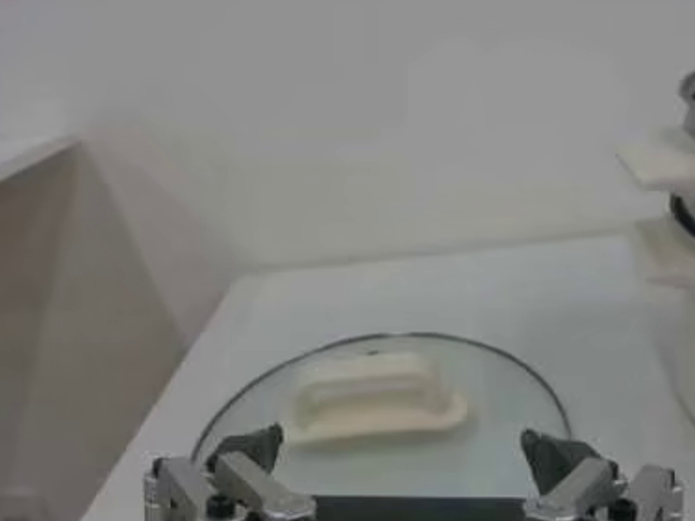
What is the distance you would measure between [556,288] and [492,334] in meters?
0.10

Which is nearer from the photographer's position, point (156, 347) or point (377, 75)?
point (377, 75)

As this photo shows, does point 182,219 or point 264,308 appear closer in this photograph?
point 264,308

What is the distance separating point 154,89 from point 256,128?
0.12 metres

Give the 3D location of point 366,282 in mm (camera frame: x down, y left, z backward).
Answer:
(26, -22, -696)

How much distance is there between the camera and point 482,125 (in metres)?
0.68

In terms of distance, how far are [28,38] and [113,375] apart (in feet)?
1.51

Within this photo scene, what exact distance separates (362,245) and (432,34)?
255 millimetres

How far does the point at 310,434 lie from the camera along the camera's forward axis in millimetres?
422

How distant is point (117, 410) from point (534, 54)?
0.77m

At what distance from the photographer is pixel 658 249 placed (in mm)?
356

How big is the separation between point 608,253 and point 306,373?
0.40 meters

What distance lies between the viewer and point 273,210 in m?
0.76

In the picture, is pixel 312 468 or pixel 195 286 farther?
pixel 195 286

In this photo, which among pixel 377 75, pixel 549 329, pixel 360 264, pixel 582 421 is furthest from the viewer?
pixel 360 264

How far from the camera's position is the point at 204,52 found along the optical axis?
69.7 cm

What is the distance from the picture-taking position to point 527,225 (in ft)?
2.35

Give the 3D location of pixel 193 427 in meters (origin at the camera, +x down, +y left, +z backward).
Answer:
(0.140, 0.129, -0.514)

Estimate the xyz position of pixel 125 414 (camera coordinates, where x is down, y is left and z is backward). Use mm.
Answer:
(235, 339, -937)

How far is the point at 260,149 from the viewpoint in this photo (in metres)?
0.73

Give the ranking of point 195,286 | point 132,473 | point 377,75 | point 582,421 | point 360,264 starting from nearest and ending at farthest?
1. point 582,421
2. point 132,473
3. point 377,75
4. point 360,264
5. point 195,286

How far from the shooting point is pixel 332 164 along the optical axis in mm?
724

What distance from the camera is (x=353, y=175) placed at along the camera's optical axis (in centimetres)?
72.6
